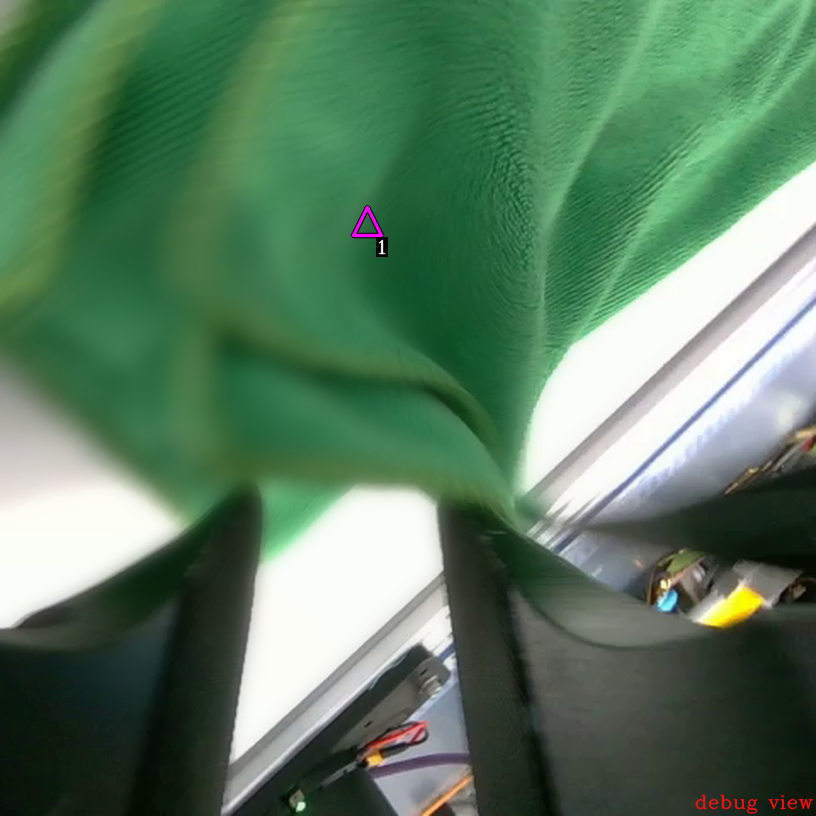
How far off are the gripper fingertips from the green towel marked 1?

approximately 2.3 inches

